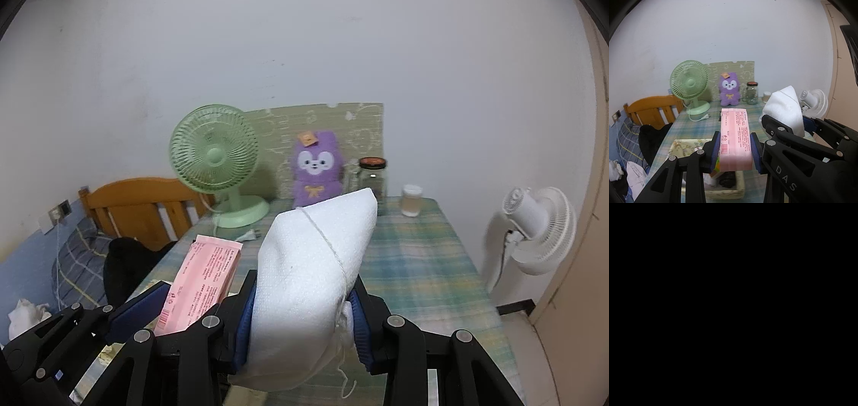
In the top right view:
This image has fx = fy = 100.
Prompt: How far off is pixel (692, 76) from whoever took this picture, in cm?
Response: Its depth is about 43.0 cm.

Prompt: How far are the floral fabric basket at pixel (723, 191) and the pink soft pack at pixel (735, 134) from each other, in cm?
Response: Estimated: 12.1 cm.

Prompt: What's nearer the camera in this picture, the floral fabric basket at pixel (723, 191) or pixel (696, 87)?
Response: The floral fabric basket at pixel (723, 191) is nearer the lens.

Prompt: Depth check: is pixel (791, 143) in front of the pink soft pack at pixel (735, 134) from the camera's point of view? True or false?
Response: true

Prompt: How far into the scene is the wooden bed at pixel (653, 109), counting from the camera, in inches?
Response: Somewhere near 25.6 in.

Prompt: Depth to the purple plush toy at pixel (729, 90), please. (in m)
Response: Close to 0.592 m.

